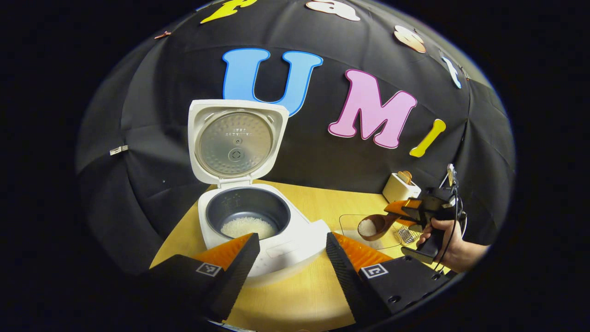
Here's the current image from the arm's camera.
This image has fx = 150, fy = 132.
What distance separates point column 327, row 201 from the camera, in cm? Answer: 66.9
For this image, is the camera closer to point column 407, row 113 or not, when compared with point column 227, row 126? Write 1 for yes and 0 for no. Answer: 0
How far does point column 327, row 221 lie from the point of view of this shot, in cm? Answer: 54.1
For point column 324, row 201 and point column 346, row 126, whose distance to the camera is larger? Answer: point column 324, row 201
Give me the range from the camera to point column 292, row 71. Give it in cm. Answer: 37.6
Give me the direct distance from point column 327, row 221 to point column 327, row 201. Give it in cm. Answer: 14.6
